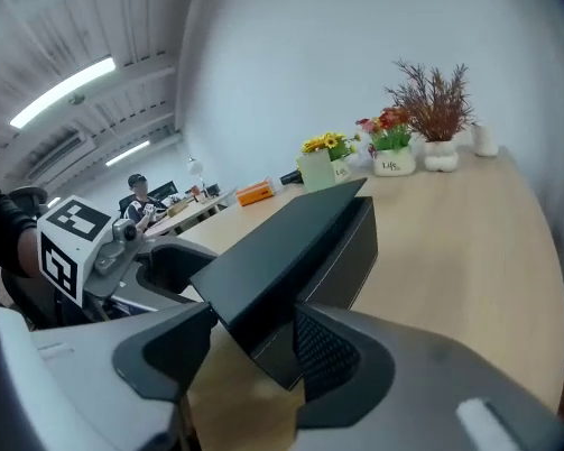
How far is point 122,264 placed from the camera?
12.7 centimetres

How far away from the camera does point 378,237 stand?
27.4 centimetres

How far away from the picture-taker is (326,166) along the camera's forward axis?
1.219 feet

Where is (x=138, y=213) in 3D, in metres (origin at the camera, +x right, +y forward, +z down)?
(-1.495, 1.394, -0.119)

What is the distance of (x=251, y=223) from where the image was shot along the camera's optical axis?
521 millimetres

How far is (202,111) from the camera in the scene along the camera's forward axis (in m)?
1.98

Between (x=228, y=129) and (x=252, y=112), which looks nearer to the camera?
(x=252, y=112)

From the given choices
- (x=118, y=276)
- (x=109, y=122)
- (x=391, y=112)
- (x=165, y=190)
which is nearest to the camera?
(x=118, y=276)

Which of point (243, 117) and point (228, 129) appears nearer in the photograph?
point (243, 117)

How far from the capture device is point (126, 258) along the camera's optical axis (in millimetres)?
133

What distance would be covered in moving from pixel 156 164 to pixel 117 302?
506.2 centimetres

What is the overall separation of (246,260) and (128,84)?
3.05 m

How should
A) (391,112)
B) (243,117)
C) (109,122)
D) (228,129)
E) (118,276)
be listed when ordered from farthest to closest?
(109,122) > (228,129) > (243,117) > (391,112) > (118,276)

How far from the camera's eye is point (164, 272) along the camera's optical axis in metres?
0.18

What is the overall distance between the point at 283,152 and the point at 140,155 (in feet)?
14.47

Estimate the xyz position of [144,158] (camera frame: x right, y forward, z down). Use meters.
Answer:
(-3.621, 3.422, -1.803)

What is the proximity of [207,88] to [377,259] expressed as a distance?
2345 millimetres

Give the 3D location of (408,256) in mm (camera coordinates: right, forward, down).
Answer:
(180, 215, 43)

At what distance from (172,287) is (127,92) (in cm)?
367.2

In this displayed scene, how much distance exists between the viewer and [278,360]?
0.354ft

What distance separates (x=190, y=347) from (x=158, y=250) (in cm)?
14.9

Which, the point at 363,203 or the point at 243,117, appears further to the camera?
the point at 243,117

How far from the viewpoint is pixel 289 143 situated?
3.999 ft
